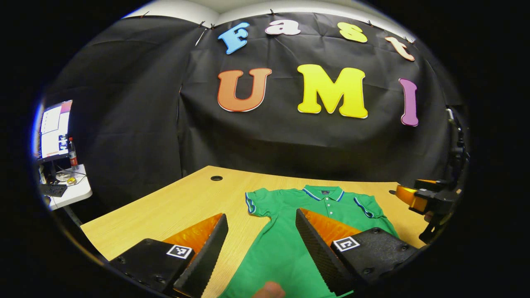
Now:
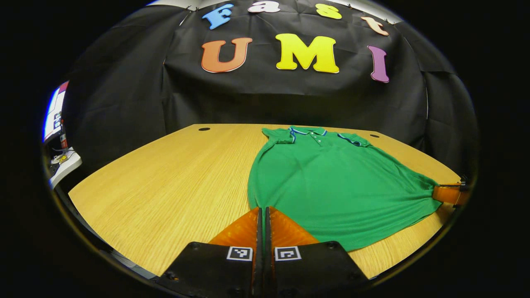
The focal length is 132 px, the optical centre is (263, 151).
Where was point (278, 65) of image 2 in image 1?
[300, 107]
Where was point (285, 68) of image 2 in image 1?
[307, 111]
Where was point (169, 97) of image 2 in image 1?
[186, 131]
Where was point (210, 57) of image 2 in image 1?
[227, 91]
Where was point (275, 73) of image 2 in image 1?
[296, 118]
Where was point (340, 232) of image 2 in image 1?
out of view
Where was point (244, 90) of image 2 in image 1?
[261, 136]
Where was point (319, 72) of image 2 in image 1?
[345, 117]
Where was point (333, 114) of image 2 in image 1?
[355, 167]
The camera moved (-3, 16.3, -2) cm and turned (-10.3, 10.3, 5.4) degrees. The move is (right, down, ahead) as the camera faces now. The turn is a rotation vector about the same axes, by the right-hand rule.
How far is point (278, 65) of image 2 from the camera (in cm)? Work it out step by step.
Match in image 1: (300, 107)
Lens distortion: too large to triangulate
Estimated depth ≈ 51.7 cm
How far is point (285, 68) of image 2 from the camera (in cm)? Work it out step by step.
Match in image 1: (307, 111)
Lens distortion: too large to triangulate
Estimated depth ≈ 51.8 cm
